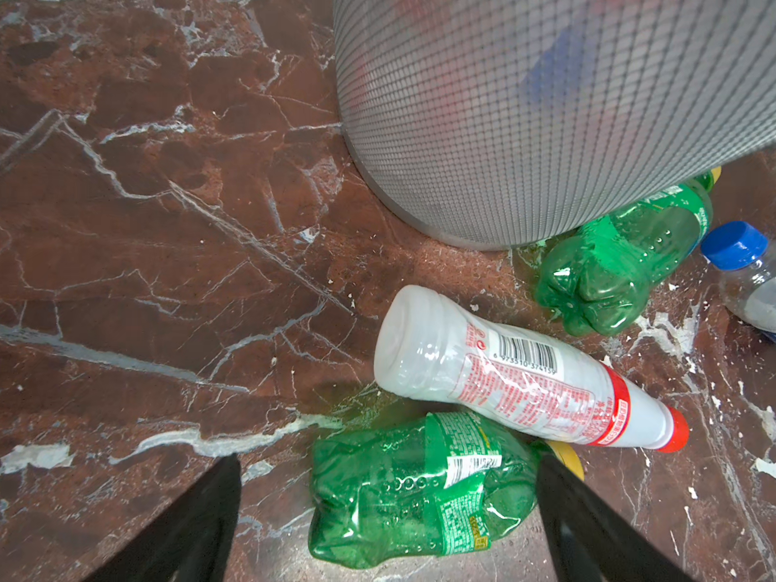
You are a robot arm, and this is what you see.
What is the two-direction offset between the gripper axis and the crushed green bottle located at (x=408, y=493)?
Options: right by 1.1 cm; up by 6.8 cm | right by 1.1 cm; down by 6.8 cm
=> right by 1.1 cm; down by 6.8 cm
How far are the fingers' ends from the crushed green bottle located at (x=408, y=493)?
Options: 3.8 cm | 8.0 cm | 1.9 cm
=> 8.0 cm
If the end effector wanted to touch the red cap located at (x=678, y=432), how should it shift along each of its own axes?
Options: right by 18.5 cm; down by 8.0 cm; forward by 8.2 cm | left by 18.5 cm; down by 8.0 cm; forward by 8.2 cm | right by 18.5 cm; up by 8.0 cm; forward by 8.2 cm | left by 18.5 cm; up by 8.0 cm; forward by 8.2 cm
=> right by 18.5 cm; down by 8.0 cm; forward by 8.2 cm
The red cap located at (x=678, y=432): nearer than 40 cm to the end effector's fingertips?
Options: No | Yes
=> Yes
